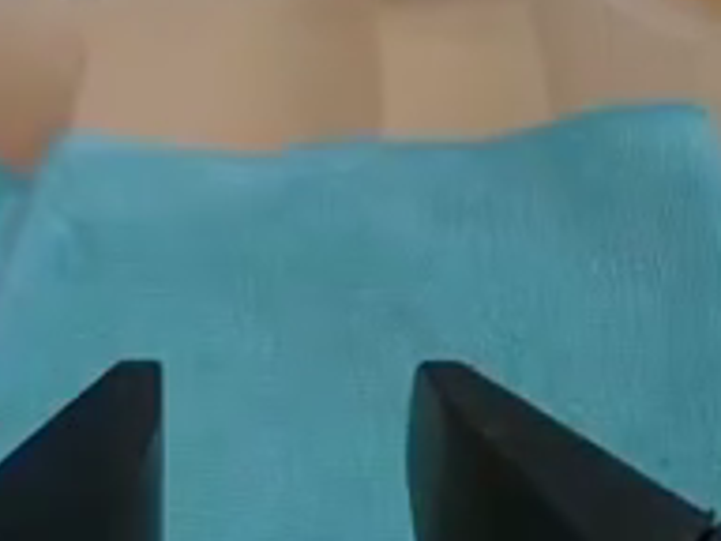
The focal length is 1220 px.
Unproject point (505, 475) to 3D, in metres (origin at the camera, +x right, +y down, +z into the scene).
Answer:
(0.009, 0.013, 0.084)

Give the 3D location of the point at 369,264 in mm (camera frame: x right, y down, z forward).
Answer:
(1, -2, 316)

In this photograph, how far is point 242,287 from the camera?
0.313m

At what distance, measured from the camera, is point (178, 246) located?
0.323 m

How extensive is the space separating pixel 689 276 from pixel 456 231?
0.057 metres

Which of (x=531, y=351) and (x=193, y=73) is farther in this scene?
(x=193, y=73)

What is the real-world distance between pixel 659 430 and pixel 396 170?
0.337 feet

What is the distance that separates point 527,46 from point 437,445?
291 millimetres

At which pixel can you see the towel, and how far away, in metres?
(358, 264), 0.316 metres

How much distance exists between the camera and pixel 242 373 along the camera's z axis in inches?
11.57

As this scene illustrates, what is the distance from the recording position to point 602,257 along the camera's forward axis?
313 millimetres

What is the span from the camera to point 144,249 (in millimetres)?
323

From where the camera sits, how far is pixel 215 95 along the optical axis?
366 millimetres

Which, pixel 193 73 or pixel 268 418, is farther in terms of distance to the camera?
pixel 193 73

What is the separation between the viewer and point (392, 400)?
0.287 metres

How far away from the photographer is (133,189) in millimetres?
339

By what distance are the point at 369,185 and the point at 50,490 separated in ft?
0.862

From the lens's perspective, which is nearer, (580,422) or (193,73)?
(580,422)
